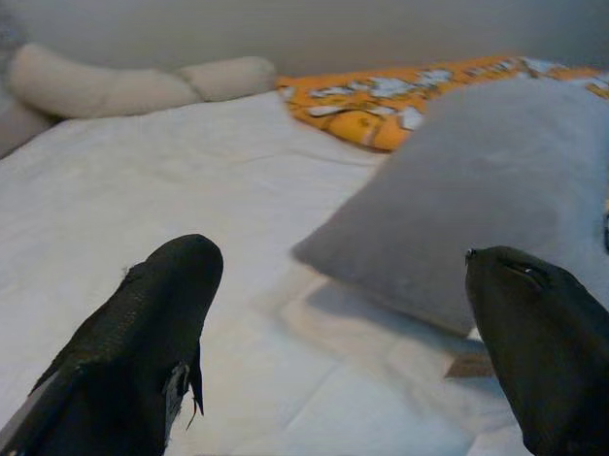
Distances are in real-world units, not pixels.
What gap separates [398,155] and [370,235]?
4.40 inches

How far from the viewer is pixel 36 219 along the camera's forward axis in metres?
0.664

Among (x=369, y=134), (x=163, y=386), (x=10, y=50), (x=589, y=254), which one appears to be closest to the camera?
(x=163, y=386)

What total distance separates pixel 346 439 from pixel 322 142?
2.050ft

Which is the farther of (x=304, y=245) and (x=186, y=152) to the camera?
(x=186, y=152)

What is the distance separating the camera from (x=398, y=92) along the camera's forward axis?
3.420ft

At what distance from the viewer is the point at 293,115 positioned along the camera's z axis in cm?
96.9

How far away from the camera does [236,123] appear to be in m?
0.980

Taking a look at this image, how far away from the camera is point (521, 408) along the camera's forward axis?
78 mm

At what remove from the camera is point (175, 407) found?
75 mm

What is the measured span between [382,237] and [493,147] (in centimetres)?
13.2

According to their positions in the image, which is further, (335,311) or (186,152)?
(186,152)

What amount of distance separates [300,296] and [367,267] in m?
0.125

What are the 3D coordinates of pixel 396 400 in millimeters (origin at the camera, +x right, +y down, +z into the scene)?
(76, 142, 326)

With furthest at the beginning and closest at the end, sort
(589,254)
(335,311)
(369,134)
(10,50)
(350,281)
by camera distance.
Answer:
1. (10,50)
2. (369,134)
3. (335,311)
4. (350,281)
5. (589,254)

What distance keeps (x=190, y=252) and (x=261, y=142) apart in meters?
0.802

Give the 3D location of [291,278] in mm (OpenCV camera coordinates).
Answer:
(-15, 60, 465)

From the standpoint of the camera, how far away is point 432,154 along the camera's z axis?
374mm

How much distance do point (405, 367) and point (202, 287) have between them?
0.298 metres

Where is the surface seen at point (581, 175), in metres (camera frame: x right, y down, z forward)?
(0.228, -0.044, 0.323)

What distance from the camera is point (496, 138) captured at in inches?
14.34

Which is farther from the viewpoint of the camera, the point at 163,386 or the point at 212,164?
the point at 212,164

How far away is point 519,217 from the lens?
29.3 cm
